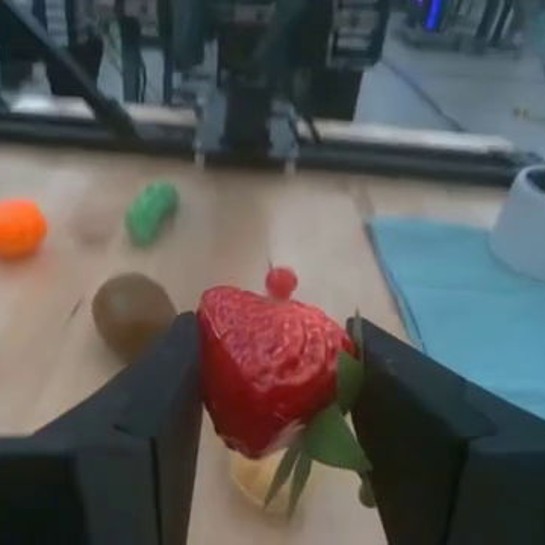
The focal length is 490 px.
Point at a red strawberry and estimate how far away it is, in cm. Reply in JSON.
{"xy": [274, 342], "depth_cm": 9.2}
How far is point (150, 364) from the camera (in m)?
0.083
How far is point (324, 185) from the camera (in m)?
0.566
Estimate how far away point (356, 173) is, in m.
0.599
